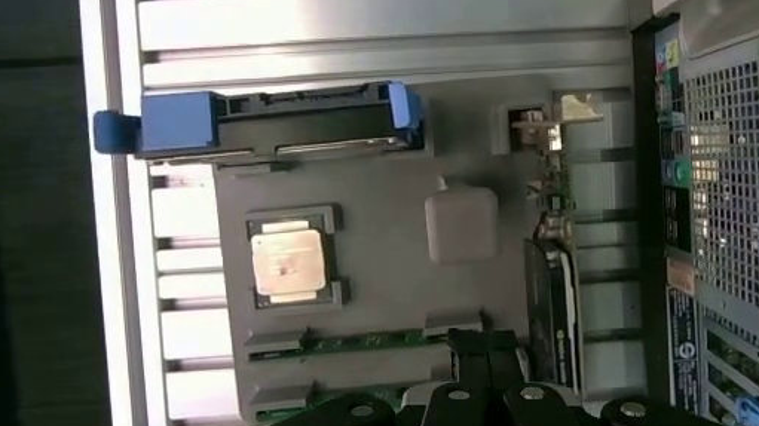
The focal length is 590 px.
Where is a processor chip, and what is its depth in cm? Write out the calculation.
Position in the image: (287, 250)
Opposite edges: (286, 223), (292, 302)
Size in pixels = sqrt((292 - 286)^2 + (302 - 223)^2) = 79 px
Physical size: about 4.8 cm
Distance = focal length * physical size / size in pixels = 590 * 4.8 / 79 = 35.8 cm
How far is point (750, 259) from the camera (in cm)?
27.0
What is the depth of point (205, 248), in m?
0.376
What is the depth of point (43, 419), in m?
1.224
